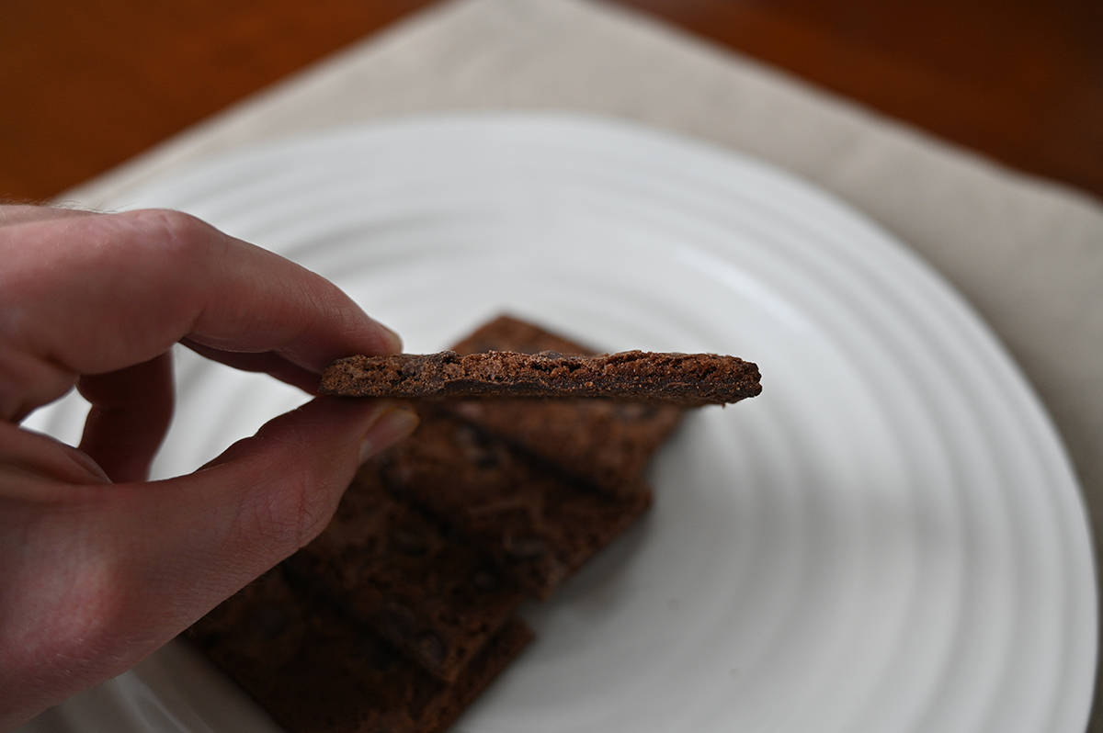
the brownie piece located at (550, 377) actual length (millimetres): 80
